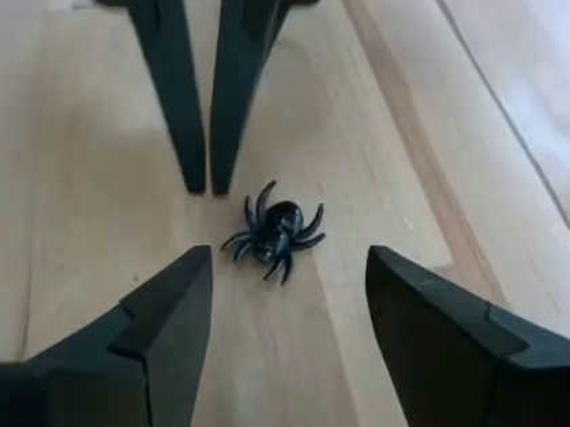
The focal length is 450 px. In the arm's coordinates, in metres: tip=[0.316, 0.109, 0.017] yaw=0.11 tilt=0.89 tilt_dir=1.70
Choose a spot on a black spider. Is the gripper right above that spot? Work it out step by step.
Black spider: at (277, 235)
Going straight down, the gripper lands at: (292, 306)
Gap right in the image ≈ -0.005 m
Gap up in the image ≈ 0.021 m
Image right, in the arm's axes = (cos(yaw), sin(yaw)) = (cos(0.11), sin(0.11)) = (0.994, 0.110)
Image up, in the arm's axes = (-sin(yaw), cos(yaw)) = (-0.110, 0.994)
Move = gap right × image right + gap up × image up = -0.005 × (0.994, 0.110) + 0.021 × (-0.110, 0.994) = (-0.007, 0.020) m
Goal = tip + move = (0.316, 0.109) + (-0.007, 0.020) = (0.309, 0.129) m
Length of the move = √((-0.007)² + 0.020²) = 0.021 m
Lined up (within 0.02 m)? 0.021 ≥ 0.02, so no
